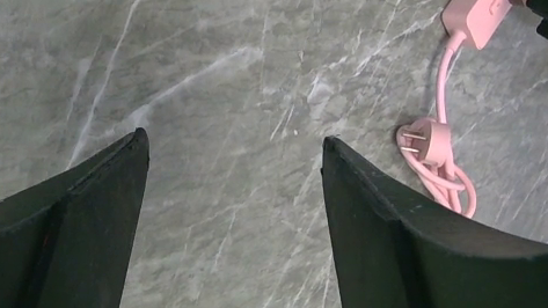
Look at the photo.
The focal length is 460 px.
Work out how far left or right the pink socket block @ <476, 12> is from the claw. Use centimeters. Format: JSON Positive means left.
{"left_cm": -19.4}
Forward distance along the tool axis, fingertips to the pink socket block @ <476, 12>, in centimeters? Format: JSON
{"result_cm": 21.7}
